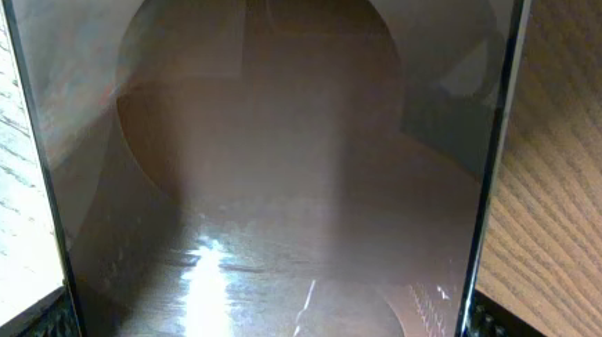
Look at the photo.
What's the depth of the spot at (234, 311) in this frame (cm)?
It's roughly 8.6 cm from the lens.

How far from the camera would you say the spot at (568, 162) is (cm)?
The depth is 11.7 cm.

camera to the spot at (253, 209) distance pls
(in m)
0.076 m, roughly.

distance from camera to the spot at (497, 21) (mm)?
Approximately 65 mm.

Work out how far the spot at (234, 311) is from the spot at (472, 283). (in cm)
approx 4.5 cm

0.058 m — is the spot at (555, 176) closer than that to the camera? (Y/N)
N

